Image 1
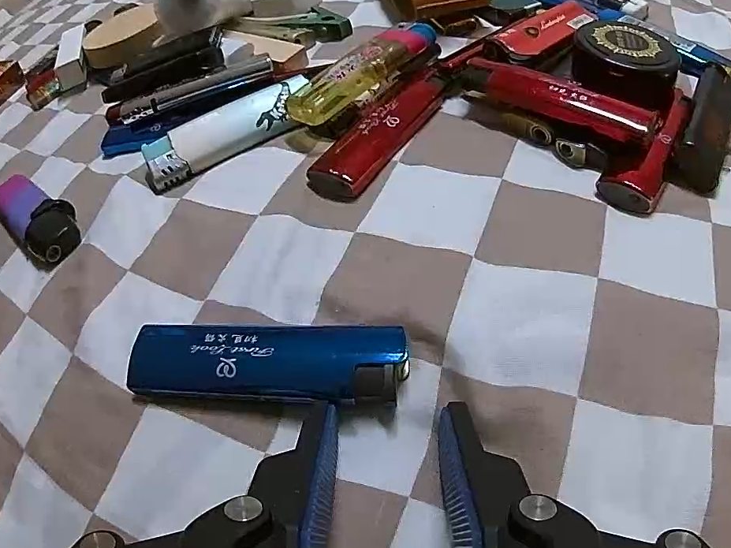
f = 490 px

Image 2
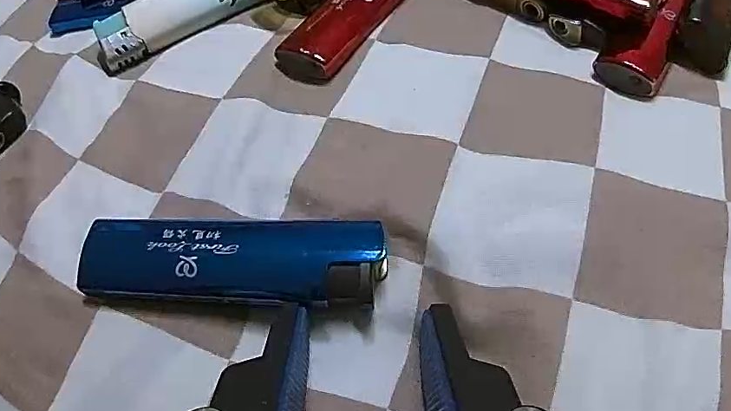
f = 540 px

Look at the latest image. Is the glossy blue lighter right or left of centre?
left
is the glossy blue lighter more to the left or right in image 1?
left
